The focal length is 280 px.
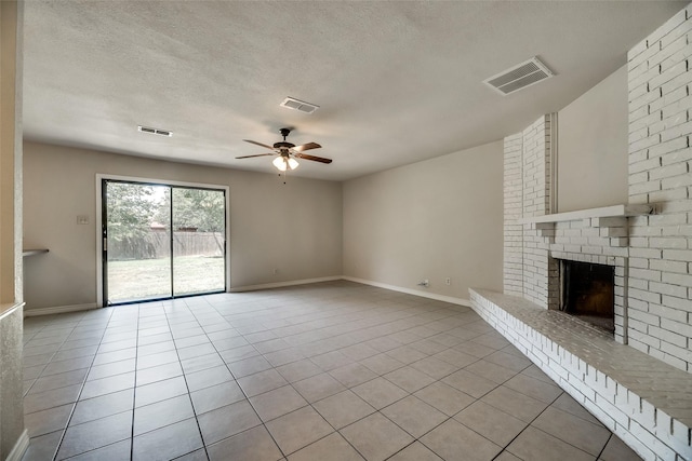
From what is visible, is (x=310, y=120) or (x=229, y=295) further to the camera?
(x=229, y=295)

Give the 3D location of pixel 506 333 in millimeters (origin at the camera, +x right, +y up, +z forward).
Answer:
(1934, -1237, 3383)

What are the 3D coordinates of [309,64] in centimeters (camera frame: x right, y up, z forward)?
(-30, 139, 234)

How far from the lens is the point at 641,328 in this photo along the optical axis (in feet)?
6.99

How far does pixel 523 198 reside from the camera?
3.95 metres

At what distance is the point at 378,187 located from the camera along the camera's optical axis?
6.64 meters

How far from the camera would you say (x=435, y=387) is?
235cm

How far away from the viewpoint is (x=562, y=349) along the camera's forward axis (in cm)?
231

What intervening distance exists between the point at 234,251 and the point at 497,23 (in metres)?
5.83

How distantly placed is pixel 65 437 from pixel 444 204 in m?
5.28

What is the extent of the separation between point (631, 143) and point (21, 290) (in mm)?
4396

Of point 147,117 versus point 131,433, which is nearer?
point 131,433

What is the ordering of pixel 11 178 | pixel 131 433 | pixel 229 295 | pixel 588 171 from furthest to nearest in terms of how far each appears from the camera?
pixel 229 295 > pixel 588 171 > pixel 131 433 > pixel 11 178

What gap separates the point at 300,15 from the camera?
1.82 m

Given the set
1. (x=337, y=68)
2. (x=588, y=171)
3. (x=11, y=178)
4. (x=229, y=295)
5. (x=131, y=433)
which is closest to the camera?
(x=11, y=178)

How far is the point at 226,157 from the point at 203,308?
2.74 m

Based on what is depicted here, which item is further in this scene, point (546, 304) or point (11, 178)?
point (546, 304)

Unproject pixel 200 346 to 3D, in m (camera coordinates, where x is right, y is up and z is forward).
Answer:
(-1.67, -1.33, 3.23)

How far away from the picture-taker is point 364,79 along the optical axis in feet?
8.45

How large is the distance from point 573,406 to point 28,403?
4.11 metres

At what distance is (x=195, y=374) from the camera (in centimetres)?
259

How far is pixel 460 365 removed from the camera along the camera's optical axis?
2723 millimetres

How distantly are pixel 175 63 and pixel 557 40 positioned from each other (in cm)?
298
